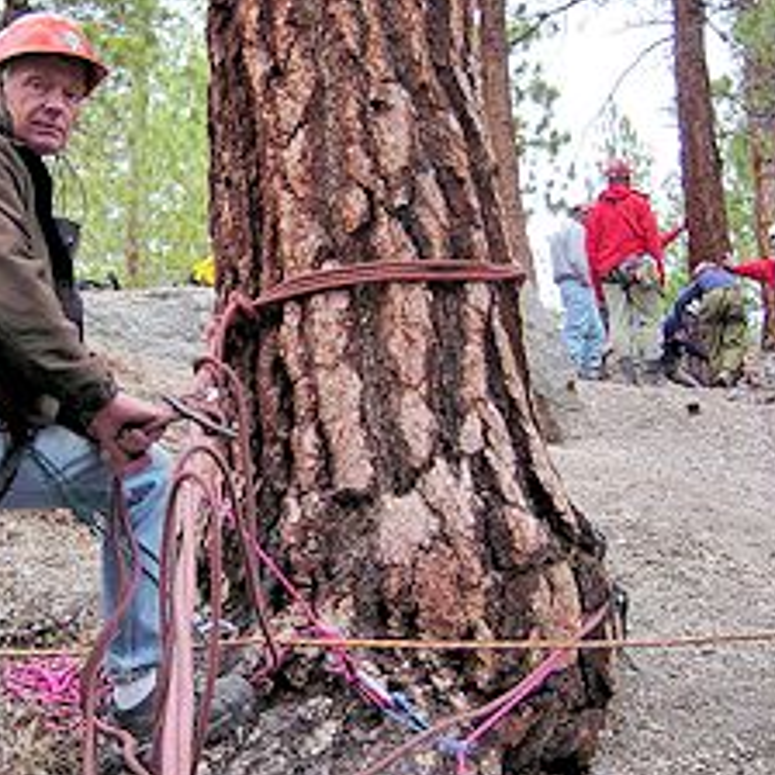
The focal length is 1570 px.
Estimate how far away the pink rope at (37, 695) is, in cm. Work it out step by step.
Edges: (0, 681), (81, 681)
True size ≈ 19.1 cm
Size in the image = 81 - 0 = 81 px
Depth = focal length × true size / size in the image = 1570 × 19.1 / 81 = 370.2 cm
